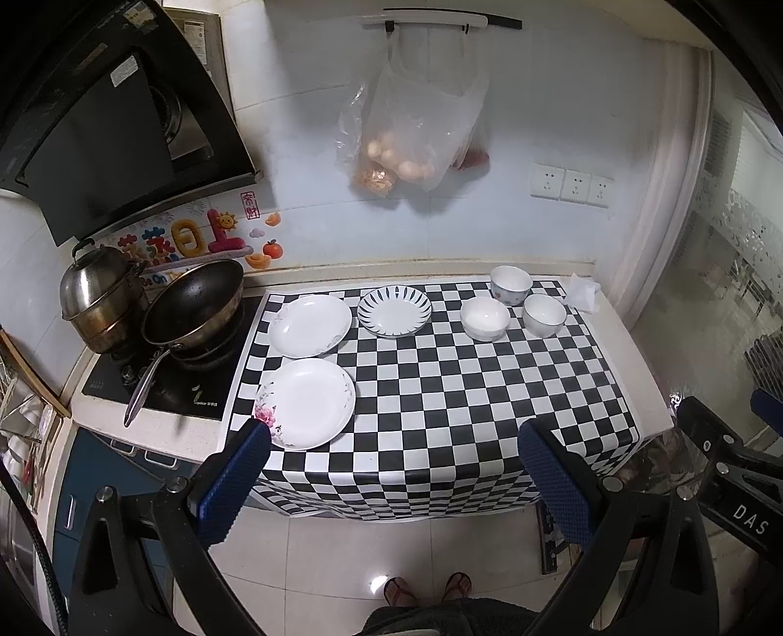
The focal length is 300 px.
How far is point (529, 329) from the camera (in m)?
0.66
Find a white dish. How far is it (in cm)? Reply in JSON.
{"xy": [395, 310], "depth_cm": 74.3}
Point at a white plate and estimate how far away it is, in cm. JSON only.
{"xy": [306, 402], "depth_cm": 56.6}
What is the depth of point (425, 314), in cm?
72.2
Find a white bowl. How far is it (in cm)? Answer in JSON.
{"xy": [485, 316], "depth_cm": 64.9}
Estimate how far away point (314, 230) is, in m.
0.75
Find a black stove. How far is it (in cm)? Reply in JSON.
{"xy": [191, 385], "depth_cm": 59.0}
